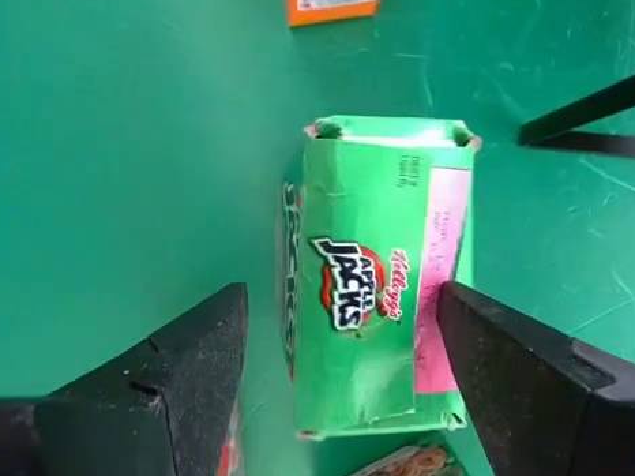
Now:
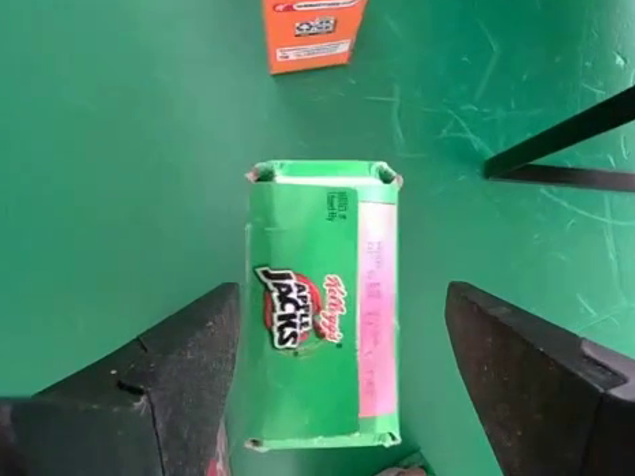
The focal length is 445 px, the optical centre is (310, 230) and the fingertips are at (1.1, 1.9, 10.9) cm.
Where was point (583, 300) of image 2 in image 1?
[619, 279]
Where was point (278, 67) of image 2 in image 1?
[298, 18]
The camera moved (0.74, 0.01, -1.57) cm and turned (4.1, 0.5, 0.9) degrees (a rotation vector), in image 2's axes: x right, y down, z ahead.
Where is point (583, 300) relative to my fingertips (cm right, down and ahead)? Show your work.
Match in image 1: (619, 279)
Lens distortion: small
Without the rotation = (619, 279) rotated by (-4.1, -0.5, -0.9) degrees = (617, 306)
Shift in x = 617 - 583 = 34 px
Pixels from centre = 617 - 310 = 307 px
Depth = (focal length * move right - pixels from centre * move ahead) / shift = (445 * 0.74 - 307 * (-1.57)) / 34 = (329.3 - (-481.99)) / 34 = 811.29 / 34 = 23.9 cm
Right of the camera = (x - centre x) * depth / focal length = (583 - 310) * 23.9 / 445 = 14.7 cm
Down from the camera = (y - centre y) * depth / focal length = (300 - 230) * 23.9 / 445 = 3.8 cm
Offset = (right, down, depth) - fingertips = (14.7, 3.8, 23.9) - (1.1, 1.9, 10.9) = (13.6, 1.9, 13.0) cm
Between the fingers? no
